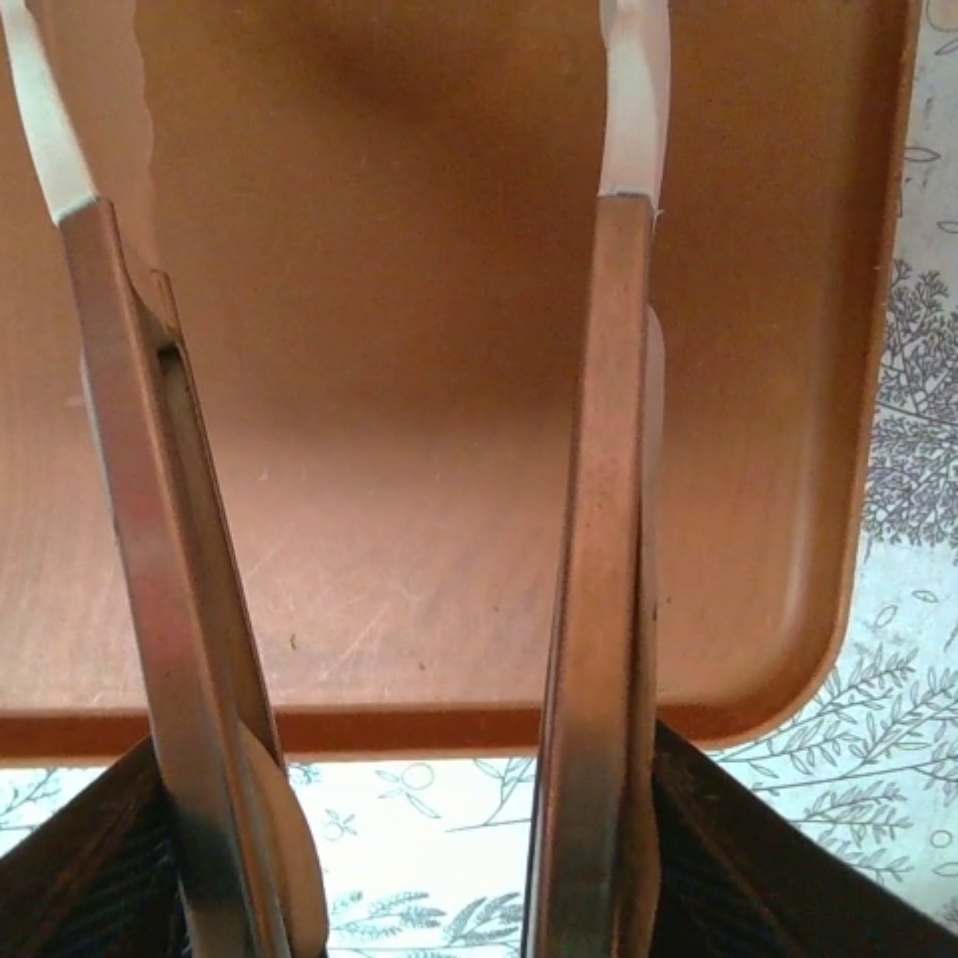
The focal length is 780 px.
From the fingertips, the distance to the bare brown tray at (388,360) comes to 0.108 m.
